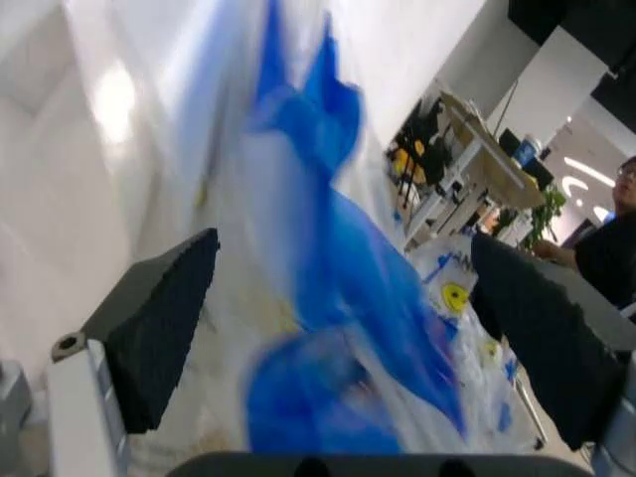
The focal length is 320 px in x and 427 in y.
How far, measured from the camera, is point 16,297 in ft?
0.660

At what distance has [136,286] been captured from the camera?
0.283 ft

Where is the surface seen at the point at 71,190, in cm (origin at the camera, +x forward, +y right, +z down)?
(19.6, -15.1, -2.4)

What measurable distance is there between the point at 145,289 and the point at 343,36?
1.184 feet

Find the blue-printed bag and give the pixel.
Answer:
(328, 288)

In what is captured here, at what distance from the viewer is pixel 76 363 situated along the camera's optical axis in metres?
0.067

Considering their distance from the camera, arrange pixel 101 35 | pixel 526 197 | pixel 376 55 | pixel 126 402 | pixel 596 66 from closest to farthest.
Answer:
pixel 126 402
pixel 101 35
pixel 376 55
pixel 526 197
pixel 596 66

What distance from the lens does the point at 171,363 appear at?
0.307 ft

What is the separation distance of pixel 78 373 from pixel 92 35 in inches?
5.94

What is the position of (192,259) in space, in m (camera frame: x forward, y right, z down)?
(0.106, -0.041, 0.004)

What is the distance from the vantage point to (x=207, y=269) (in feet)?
0.389

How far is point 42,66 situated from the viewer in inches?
7.74

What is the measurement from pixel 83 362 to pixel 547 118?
17.587ft

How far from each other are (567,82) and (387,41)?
16.561 feet

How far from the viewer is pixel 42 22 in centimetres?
18.6

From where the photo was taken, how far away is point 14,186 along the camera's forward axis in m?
0.206

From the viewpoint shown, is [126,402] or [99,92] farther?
[99,92]

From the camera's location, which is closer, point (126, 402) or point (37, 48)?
point (126, 402)
